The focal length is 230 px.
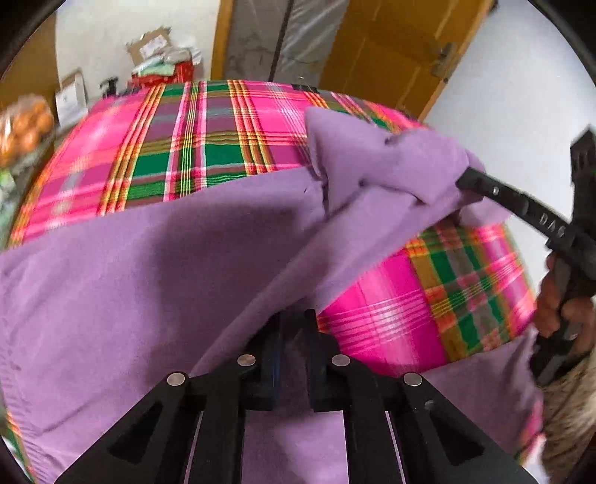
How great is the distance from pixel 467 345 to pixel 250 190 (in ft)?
0.778

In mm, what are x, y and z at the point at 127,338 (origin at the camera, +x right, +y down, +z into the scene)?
(-94, 47, 97)

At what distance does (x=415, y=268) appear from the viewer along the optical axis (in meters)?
0.188

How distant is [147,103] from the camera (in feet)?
0.756

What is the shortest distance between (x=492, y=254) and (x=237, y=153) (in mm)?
360

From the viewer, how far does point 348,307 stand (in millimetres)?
154

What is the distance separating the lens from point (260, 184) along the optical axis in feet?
0.557

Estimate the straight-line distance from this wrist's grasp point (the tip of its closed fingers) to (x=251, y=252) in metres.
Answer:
0.049

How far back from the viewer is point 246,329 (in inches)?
3.92

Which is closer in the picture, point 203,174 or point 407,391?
point 407,391

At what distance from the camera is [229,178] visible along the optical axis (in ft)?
0.607

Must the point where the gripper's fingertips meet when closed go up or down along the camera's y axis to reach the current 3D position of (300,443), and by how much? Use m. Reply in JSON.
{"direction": "down", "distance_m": 0.060}

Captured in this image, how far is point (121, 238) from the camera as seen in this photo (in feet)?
0.365

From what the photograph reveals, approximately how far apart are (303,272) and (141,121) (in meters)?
0.285

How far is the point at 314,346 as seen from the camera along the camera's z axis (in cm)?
8.7

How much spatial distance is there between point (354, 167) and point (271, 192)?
0.063 meters

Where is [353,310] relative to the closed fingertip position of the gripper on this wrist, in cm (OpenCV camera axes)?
(4.0, 0.3, 2.4)

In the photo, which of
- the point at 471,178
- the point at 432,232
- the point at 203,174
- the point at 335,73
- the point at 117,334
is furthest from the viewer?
the point at 335,73

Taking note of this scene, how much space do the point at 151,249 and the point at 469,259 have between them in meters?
0.312

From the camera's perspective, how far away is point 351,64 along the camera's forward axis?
1005 mm

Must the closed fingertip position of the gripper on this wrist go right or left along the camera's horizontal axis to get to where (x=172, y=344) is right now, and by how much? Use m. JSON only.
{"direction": "left", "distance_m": 0.068}

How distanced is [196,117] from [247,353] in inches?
10.75

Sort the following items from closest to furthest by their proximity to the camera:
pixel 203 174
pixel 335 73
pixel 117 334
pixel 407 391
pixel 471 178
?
pixel 407 391
pixel 117 334
pixel 471 178
pixel 203 174
pixel 335 73

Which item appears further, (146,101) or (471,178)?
(146,101)

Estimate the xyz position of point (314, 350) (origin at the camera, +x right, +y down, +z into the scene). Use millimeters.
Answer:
(7, 37, 84)

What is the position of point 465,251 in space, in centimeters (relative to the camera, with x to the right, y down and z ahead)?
(20.4, -0.5, 22.4)

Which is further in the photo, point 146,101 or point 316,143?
point 146,101
